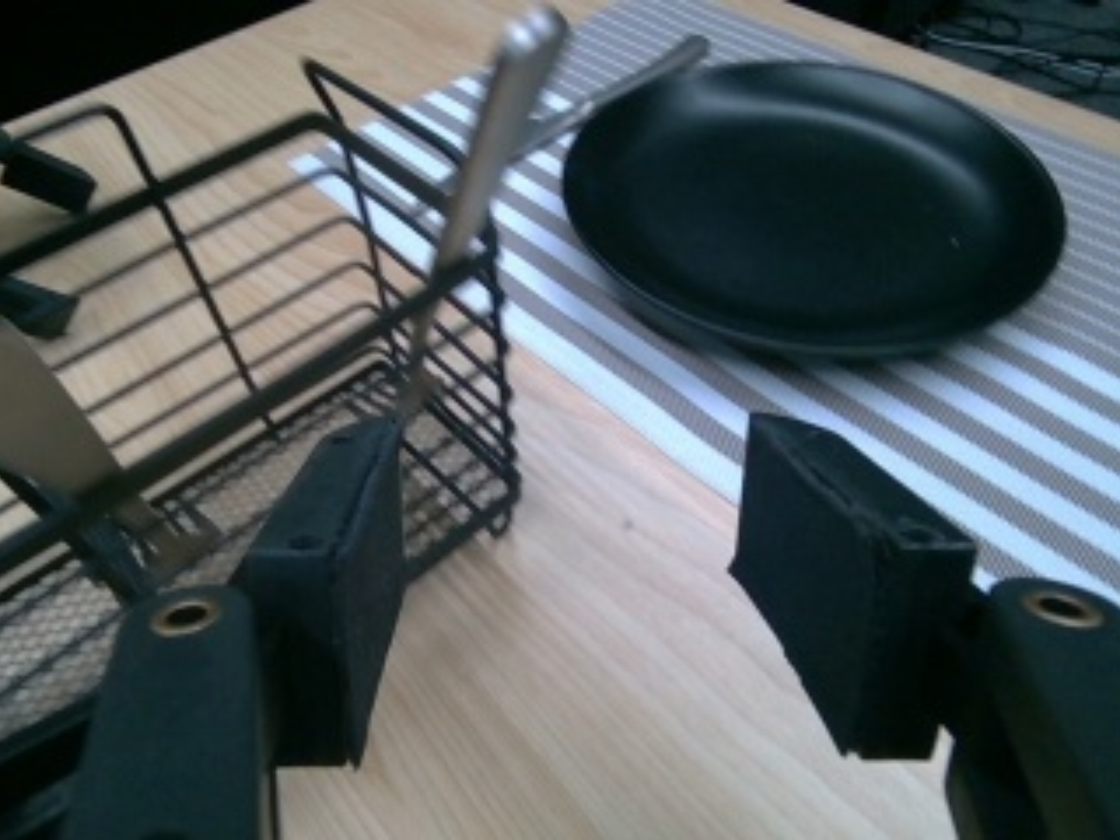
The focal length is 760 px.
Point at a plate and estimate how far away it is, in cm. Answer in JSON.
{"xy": [824, 194], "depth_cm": 35.5}
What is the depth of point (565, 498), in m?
0.27
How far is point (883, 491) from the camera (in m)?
0.08
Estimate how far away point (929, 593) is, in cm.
6.9
